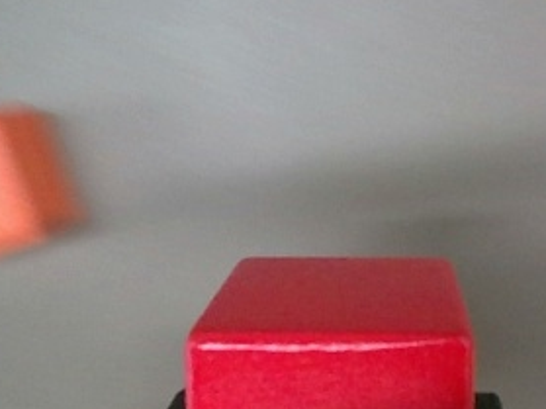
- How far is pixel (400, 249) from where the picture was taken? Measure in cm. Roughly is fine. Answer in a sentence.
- The depth of pixel (400, 249) is 33 centimetres.
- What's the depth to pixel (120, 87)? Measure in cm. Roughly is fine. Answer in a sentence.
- From where the picture was taken, pixel (120, 87) is about 33 centimetres away.
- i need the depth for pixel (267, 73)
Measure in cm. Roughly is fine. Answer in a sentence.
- Pixel (267, 73) lies at roughly 33 centimetres from the camera.
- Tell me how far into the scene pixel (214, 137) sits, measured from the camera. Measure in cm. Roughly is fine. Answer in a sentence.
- From the look of it, pixel (214, 137) is 33 centimetres from the camera.
